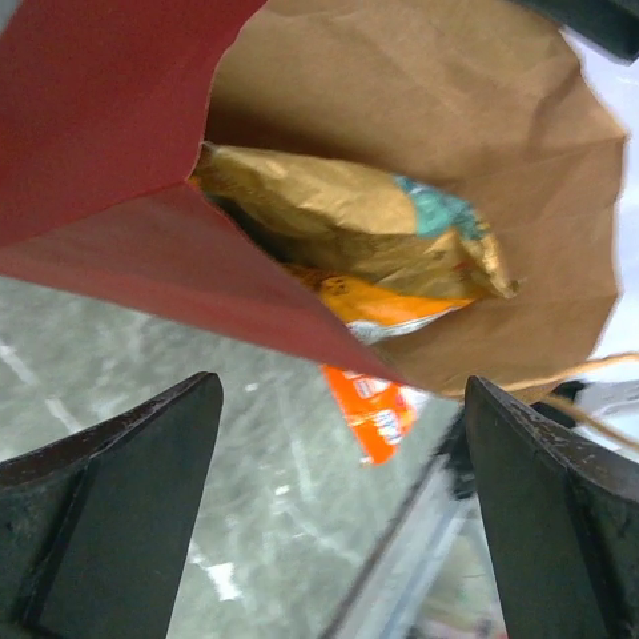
end effector tip to the gold chip bag seen at (x=377, y=226) distance: 5.2 inches
